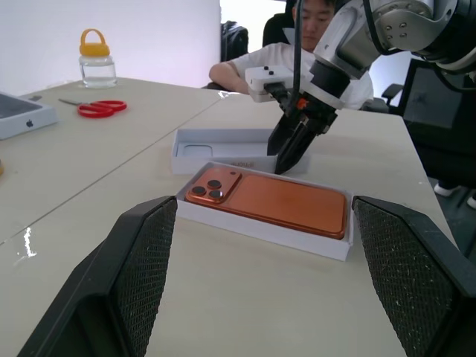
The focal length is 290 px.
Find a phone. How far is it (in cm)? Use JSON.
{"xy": [301, 207], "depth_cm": 28.4}
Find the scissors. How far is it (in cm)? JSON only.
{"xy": [98, 109], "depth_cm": 54.2}
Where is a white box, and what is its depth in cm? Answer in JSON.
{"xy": [317, 245], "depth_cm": 25.2}
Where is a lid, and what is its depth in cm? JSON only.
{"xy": [91, 48], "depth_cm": 66.2}
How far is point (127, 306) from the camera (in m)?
0.064
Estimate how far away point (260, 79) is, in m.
0.307
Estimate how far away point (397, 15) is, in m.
0.265
